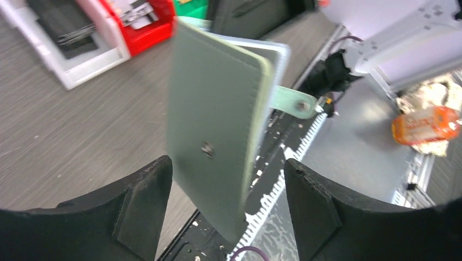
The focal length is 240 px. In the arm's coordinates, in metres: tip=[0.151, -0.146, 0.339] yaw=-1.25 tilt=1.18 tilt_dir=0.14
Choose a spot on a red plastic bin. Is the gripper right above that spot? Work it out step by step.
Red plastic bin: at (141, 38)
Spot straight below the gripper: (155, 184)
Error right in the picture: about -0.054 m
Error up in the picture: about 0.261 m
Picture right, in the arm's axes = (cos(yaw), sin(yaw)) = (cos(-1.25), sin(-1.25)) = (0.315, -0.949)
Picture up, in the arm's axes = (-sin(yaw), cos(yaw)) = (0.949, 0.315)
Move = error right * picture right + error up * picture up = -0.054 * (0.315, -0.949) + 0.261 * (0.949, 0.315) = (0.231, 0.133) m
Target = tip + move = (0.151, -0.146) + (0.231, 0.133) = (0.382, -0.013) m
Distance to move = sqrt(0.231^2 + 0.133^2) = 0.267 m
Lined up (within 0.02 m)? 0.267 >= 0.02, so no
